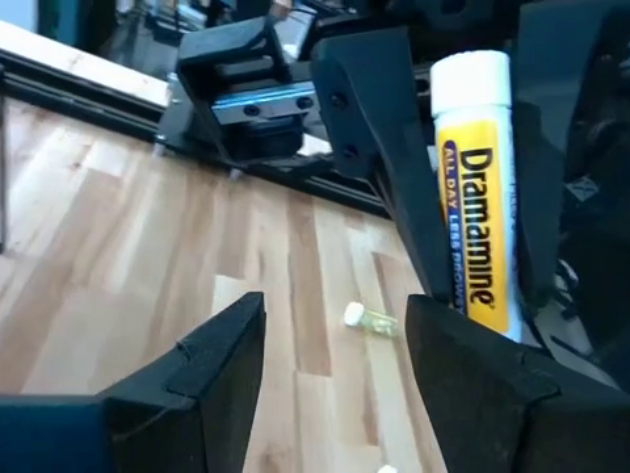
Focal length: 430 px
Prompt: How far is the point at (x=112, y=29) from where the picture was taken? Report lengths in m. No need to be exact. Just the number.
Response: 2.13

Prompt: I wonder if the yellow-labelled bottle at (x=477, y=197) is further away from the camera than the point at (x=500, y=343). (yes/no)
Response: Yes.

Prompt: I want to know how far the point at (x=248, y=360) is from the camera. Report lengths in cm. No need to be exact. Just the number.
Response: 8

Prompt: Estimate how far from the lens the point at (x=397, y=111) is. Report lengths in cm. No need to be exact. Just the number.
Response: 12

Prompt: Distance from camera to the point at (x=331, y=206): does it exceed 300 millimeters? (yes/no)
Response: Yes.

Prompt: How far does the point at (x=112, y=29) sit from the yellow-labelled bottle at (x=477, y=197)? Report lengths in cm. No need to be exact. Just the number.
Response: 252

